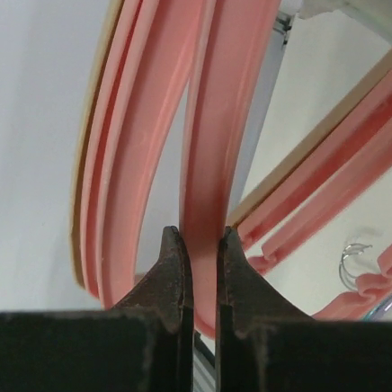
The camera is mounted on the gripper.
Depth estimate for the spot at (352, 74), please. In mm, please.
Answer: 599 millimetres
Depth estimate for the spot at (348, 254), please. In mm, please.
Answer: 553 millimetres
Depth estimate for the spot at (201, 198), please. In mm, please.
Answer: 115 millimetres
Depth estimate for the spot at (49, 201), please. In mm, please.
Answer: 709 millimetres
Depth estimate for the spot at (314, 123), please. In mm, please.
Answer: 655 millimetres
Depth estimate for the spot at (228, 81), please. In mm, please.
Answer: 97 millimetres
